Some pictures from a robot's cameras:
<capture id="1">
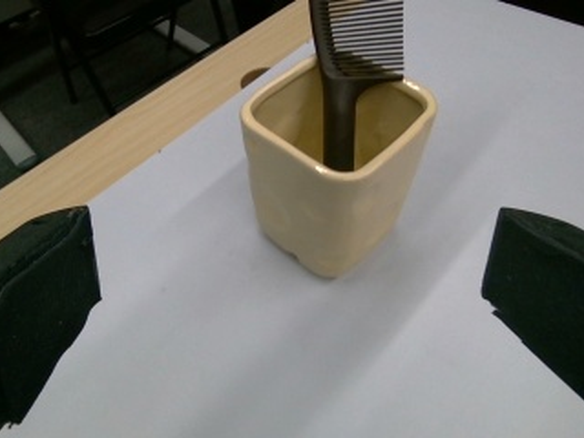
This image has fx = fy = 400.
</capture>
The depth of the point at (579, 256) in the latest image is 3 in.
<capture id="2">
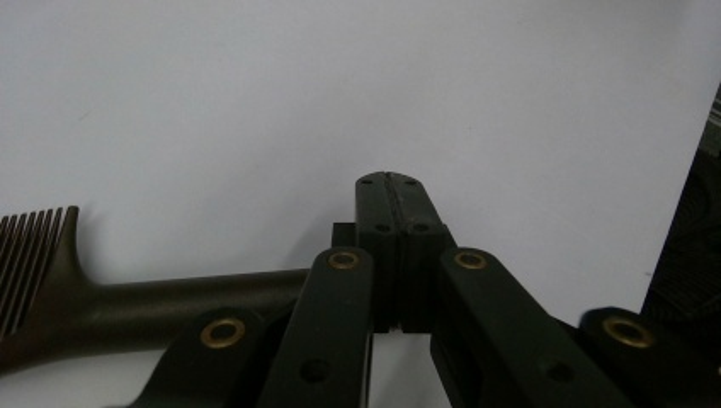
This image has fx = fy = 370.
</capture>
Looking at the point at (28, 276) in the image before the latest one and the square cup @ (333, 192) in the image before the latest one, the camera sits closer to the point at (28, 276) in the image before the latest one.
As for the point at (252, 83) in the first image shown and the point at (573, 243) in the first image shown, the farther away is the point at (252, 83) in the first image shown.
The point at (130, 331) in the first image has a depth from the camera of 10 in.
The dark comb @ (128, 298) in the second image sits 4 in from the camera.
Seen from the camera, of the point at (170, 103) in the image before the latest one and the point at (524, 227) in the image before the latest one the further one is the point at (170, 103) in the image before the latest one.
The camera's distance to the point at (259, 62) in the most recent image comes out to 6 in.
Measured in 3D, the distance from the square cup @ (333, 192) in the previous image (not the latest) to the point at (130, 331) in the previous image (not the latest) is 6 in.
